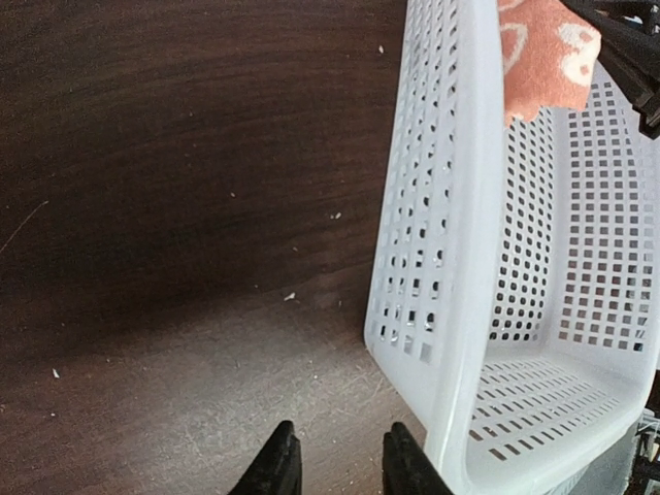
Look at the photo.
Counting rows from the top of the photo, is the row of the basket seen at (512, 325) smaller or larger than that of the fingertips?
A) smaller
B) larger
A) smaller
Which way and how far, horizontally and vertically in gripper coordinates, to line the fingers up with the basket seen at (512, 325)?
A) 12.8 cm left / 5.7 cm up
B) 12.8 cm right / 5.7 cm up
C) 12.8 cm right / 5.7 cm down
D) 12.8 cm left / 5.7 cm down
C) 12.8 cm right / 5.7 cm down
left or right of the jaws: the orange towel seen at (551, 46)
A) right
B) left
A) right
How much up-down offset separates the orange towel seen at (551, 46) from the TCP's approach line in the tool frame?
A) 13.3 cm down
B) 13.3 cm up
B) 13.3 cm up
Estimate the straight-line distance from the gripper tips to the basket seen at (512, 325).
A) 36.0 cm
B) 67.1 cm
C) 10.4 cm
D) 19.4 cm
D) 19.4 cm
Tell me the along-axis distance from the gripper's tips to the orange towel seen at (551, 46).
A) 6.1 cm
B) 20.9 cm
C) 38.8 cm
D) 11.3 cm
D) 11.3 cm
